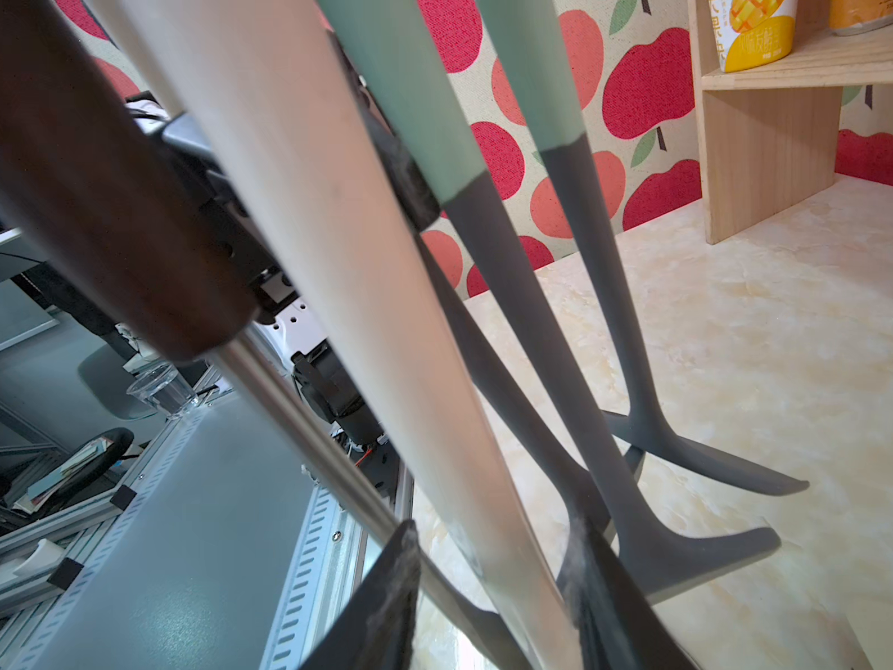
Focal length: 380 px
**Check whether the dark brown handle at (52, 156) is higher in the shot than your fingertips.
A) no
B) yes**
B

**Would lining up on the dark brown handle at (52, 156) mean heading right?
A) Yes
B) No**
B

